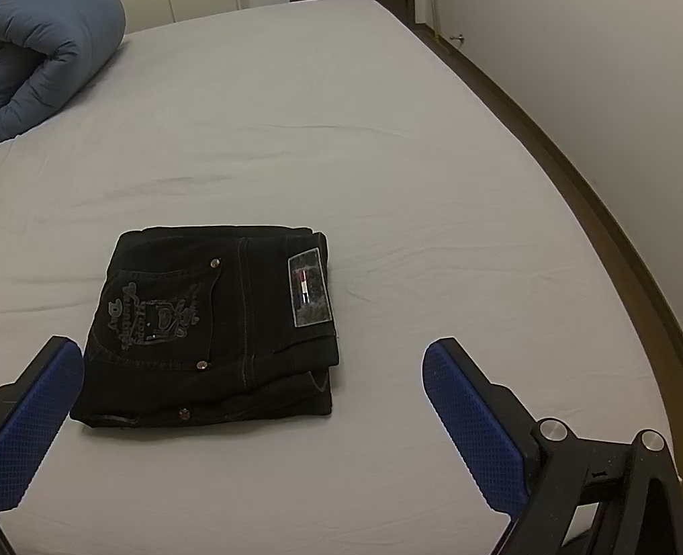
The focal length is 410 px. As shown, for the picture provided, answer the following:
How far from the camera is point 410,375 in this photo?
35.5 cm

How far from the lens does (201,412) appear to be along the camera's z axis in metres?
0.31

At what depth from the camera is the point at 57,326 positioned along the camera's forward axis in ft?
1.27

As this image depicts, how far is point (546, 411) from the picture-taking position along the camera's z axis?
32.1 centimetres

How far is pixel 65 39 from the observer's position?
717 mm
